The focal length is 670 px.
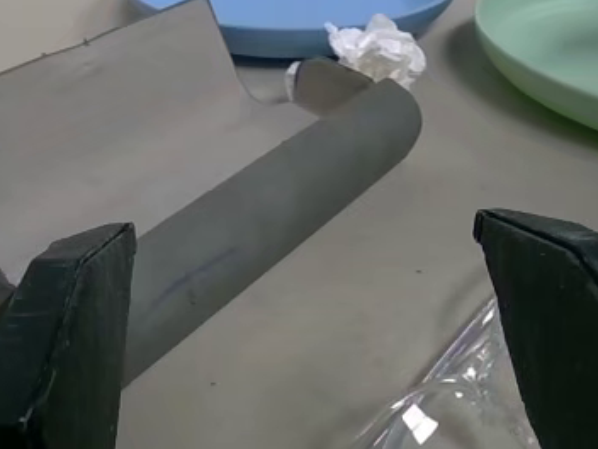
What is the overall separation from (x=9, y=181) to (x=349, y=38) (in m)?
0.150

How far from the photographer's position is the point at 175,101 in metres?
0.278

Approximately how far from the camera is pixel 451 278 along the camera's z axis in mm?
213

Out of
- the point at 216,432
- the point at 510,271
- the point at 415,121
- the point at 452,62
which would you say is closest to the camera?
the point at 510,271

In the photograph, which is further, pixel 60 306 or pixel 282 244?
pixel 282 244

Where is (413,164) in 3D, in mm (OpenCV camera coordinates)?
(44, -23, 261)

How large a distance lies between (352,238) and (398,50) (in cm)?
9.3

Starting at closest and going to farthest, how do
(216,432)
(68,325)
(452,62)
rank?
(68,325), (216,432), (452,62)

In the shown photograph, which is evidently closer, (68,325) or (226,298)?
(68,325)

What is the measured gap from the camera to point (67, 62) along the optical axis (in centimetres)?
23.9

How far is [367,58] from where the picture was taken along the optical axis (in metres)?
0.278

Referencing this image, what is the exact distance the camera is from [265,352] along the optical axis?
18.6 centimetres

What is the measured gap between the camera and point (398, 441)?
168mm

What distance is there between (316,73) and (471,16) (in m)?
0.156

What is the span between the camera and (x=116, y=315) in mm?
93

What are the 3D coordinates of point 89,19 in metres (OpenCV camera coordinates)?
(-0.121, -0.118, 0.372)

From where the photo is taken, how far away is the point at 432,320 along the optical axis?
0.199 m

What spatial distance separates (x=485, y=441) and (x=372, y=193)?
0.331ft

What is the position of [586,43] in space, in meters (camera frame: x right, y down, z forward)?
(0.147, -0.093, 0.348)

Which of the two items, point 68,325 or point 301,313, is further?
point 301,313

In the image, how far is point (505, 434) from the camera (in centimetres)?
17.1

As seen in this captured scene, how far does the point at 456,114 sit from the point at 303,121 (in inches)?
2.62

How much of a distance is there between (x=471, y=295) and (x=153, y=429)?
0.330ft
